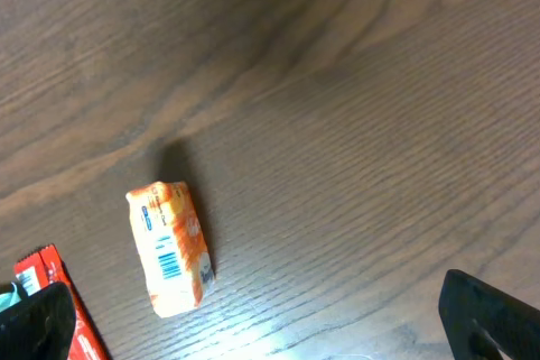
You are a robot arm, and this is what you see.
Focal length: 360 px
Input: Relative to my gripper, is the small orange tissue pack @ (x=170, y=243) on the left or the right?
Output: Easy: left.
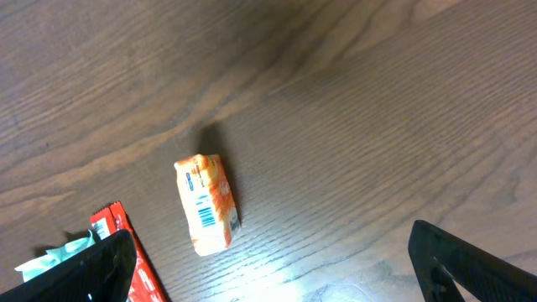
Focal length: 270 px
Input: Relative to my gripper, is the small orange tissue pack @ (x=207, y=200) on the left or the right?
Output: Easy: left.
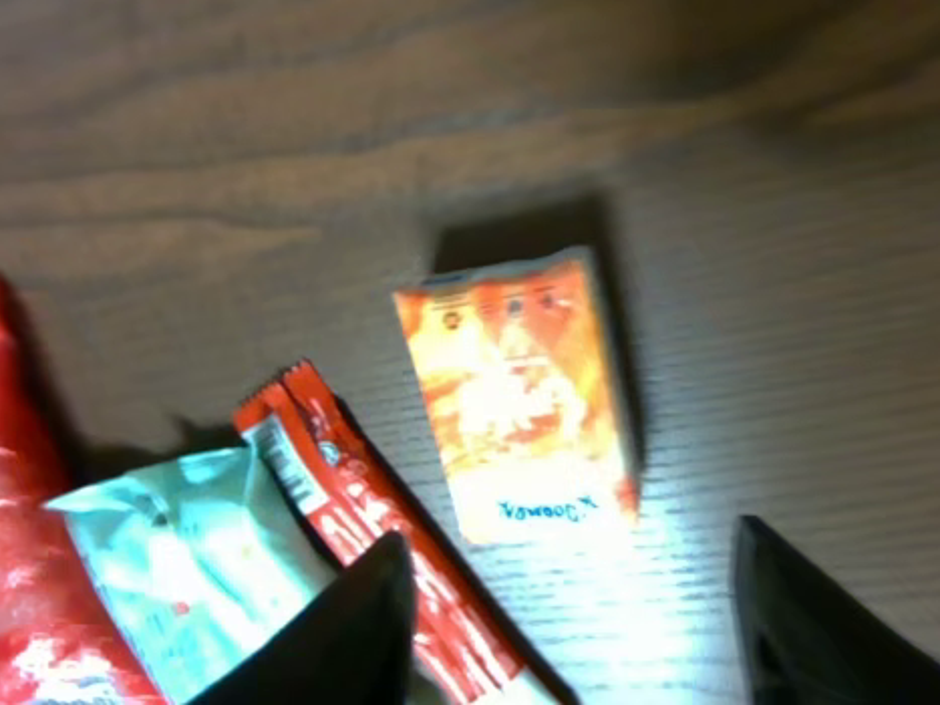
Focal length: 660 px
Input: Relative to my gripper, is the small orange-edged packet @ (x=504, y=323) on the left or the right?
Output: Easy: left.
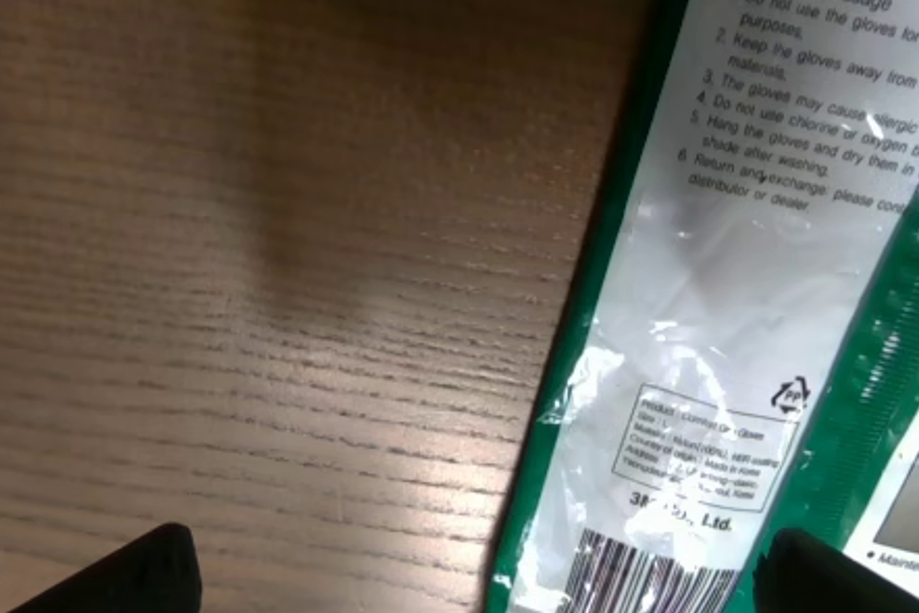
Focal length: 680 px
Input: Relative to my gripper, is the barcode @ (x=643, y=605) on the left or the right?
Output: Easy: right.
